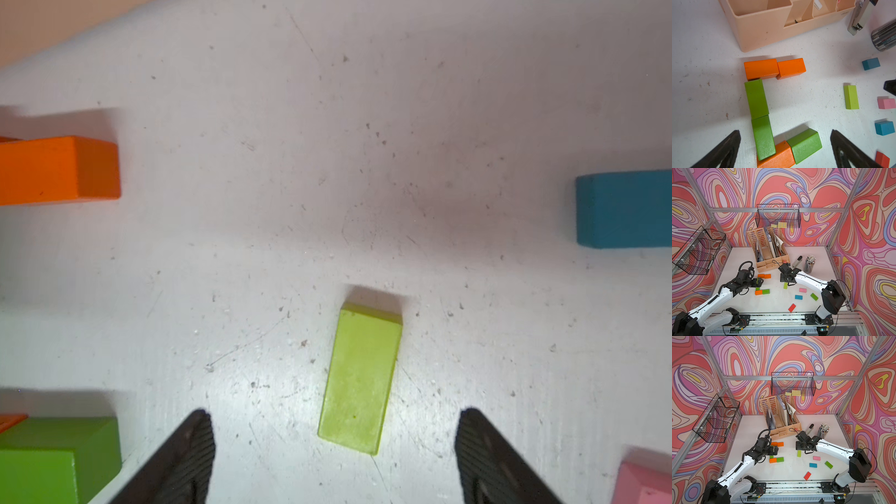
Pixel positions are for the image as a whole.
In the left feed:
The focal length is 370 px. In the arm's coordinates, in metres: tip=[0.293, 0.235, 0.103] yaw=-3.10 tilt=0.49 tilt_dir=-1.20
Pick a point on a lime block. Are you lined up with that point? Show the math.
Lime block: at (360, 381)
Going straight down, the gripper lands at: (371, 335)
Error right in the image ≈ -0.005 m
Error up in the image ≈ -0.020 m
Image right, in the arm's axes = (cos(yaw), sin(yaw)) = (cos(-3.10), sin(-3.10)) = (-0.999, -0.042)
Image up, in the arm's axes = (-sin(yaw), cos(yaw)) = (0.042, -0.999)
Move = error right × image right + error up × image up = -0.005 × (-0.999, -0.042) + (-0.020) × (0.042, -0.999) = (0.004, 0.020) m
New position = tip + move = (0.293, 0.235) + (0.004, 0.020) = (0.297, 0.255) m
Length of the move = √(0.004² + 0.020²) = 0.02040 m
Lined up (within 0.02 m)? 0.02040 ≥ 0.02, so no
